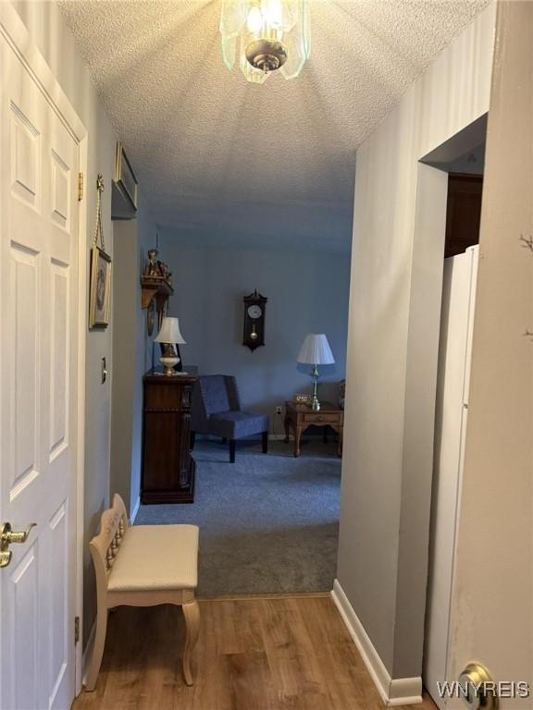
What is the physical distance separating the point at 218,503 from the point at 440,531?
7.36 feet

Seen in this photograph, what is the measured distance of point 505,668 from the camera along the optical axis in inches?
22.5

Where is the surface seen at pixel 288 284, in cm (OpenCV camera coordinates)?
(28, -92, 583)

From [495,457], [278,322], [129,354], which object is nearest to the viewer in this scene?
[495,457]

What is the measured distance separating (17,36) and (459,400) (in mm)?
1730

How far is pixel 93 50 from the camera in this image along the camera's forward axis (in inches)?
61.7

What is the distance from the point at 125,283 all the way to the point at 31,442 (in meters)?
2.04

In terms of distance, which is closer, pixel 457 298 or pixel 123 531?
pixel 457 298

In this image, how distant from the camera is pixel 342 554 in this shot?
239 centimetres

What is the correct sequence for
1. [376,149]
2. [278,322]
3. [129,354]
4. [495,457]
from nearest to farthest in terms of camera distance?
1. [495,457]
2. [376,149]
3. [129,354]
4. [278,322]

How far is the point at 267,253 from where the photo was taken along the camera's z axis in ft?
18.9

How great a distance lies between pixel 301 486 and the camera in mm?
4164

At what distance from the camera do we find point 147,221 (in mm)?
3771

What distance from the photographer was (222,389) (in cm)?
536

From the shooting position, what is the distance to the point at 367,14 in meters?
1.32

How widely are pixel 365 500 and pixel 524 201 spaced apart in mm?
1765

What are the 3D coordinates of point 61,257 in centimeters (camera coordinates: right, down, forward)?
(-66, -32, 145)

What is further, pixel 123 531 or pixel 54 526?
pixel 123 531

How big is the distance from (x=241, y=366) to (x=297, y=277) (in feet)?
4.49

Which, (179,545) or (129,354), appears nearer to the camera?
(179,545)

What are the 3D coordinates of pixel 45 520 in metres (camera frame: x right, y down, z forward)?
(-0.66, 0.50, 1.34)

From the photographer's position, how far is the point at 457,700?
68 centimetres

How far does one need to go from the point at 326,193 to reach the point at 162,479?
2.55 m
